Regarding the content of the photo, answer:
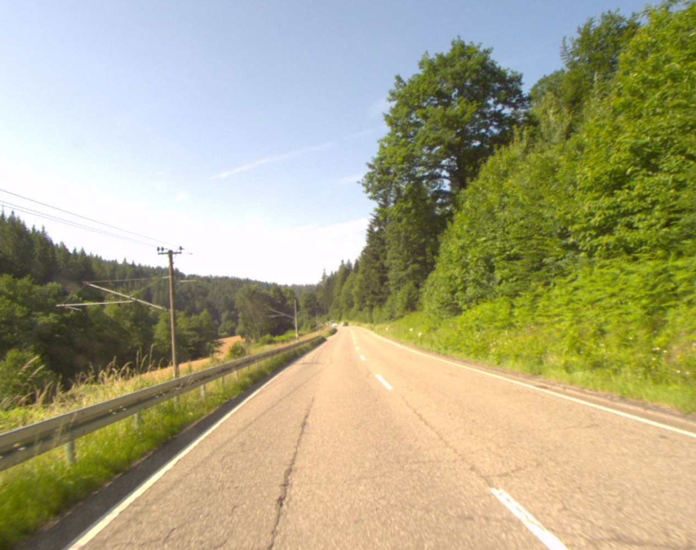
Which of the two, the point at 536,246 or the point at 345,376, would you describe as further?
the point at 536,246

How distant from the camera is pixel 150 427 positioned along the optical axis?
7.43 meters

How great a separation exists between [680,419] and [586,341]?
5.68 metres

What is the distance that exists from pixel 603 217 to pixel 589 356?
152 inches

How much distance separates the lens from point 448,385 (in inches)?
577

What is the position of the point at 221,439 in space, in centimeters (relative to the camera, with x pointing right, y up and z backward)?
(-201, -259, -759)

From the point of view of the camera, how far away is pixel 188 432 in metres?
8.21

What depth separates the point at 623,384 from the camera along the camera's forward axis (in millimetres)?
10423

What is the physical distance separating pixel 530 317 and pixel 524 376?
4673mm

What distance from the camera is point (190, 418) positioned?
8.92 meters

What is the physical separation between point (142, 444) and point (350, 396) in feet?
22.2

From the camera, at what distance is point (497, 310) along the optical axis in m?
21.3

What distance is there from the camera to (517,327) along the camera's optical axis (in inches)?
813

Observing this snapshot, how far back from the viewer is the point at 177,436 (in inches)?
305

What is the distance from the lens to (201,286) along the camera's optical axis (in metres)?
22.4

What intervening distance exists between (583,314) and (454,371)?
19.3 ft

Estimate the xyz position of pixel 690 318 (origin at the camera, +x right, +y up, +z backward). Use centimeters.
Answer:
(694, -94, -1070)

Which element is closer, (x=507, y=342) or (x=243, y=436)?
(x=243, y=436)

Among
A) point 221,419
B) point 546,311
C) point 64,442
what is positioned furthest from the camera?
point 546,311

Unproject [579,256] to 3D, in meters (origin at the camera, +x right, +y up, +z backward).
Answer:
(7.75, 0.52, -17.75)

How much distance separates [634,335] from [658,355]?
0.73 meters

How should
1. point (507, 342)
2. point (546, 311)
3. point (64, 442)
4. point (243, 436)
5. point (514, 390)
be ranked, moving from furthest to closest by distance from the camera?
point (507, 342) → point (546, 311) → point (514, 390) → point (243, 436) → point (64, 442)

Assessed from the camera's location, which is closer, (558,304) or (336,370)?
(558,304)
